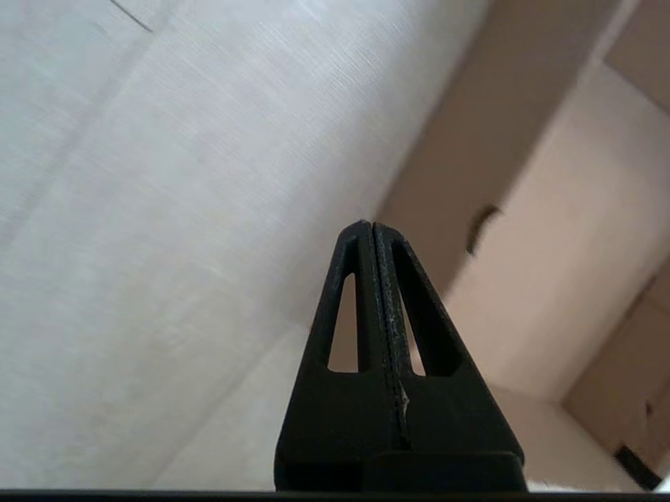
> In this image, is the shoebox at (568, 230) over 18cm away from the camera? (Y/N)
Y
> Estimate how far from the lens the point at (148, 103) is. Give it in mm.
About 277mm.
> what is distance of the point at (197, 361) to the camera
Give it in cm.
That's 35.0cm.
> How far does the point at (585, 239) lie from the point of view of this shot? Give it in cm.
Around 38.7cm.
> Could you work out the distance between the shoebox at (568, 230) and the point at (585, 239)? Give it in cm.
That's roughly 2.1cm.
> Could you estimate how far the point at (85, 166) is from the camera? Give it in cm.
The point at (85, 166) sits about 28.0cm away.
